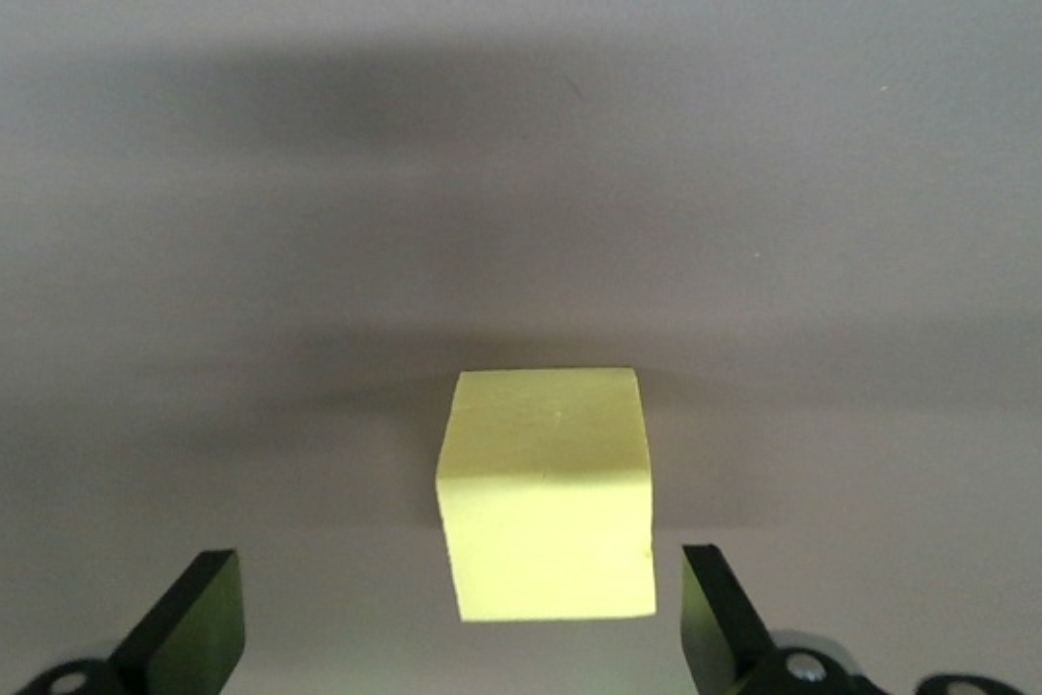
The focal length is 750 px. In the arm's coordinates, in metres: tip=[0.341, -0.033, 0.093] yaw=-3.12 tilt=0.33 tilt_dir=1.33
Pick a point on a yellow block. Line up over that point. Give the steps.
Yellow block: pixel (542, 466)
Spot straight below the gripper: (502, 335)
Error right in the image ≈ 0.016 m
Error up in the image ≈ -0.016 m
Image right, in the arm's axes = (cos(yaw), sin(yaw)) = (cos(-3.12), sin(-3.12)) = (-1.000, -0.022)
Image up, in the arm's axes = (-sin(yaw), cos(yaw)) = (0.022, -1.000)
Move = error right * image right + error up * image up = 0.016 * (-1.000, -0.022) + (-0.016) * (0.022, -1.000) = (-0.016, 0.016) m
Target = tip + move = (0.341, -0.033) + (-0.016, 0.016) = (0.325, -0.017) m
Distance to move = sqrt((-0.016)^2 + 0.016^2) = 0.023 m
Lined up already (within 0.02 m)? 0.023 >= 0.02, so no
